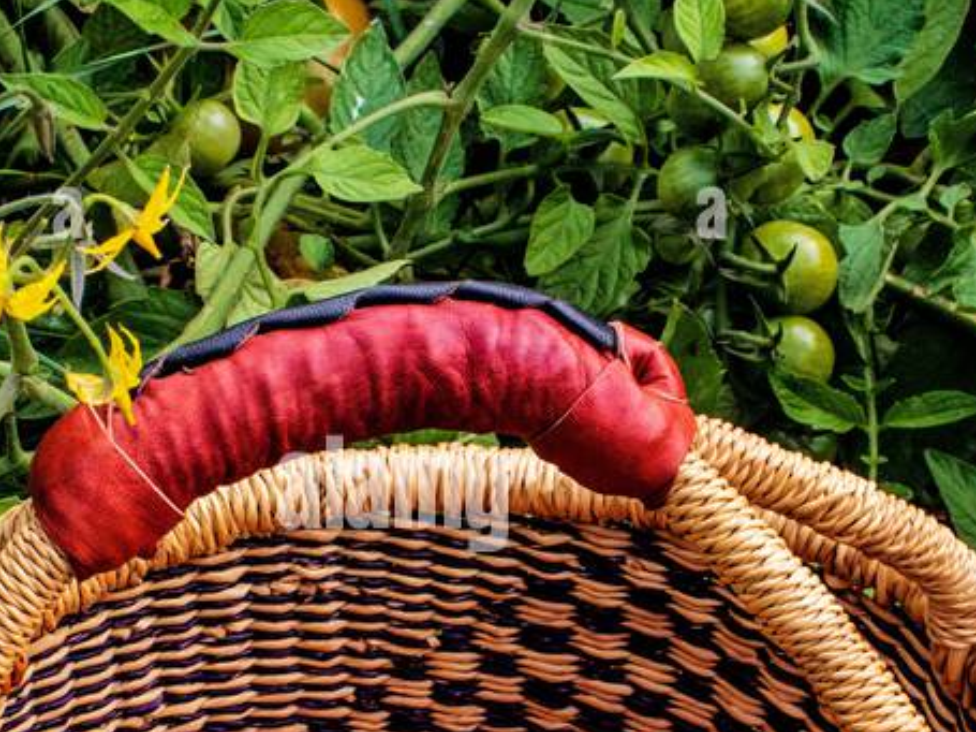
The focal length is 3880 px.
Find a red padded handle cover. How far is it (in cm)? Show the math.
Location: (359, 398)
Edges: (31, 464), (670, 363)
Size in pixels = sqrt((670 - 31)^2 + (464 - 363)^2) = 647 px
Actual size: about 13.8 cm
Depth = focal length * actual size / size in pixels = 3880 * 13.8 / 647 = 82.8 cm
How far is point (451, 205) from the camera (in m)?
1.09
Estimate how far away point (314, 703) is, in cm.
100.9
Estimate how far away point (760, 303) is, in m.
1.06
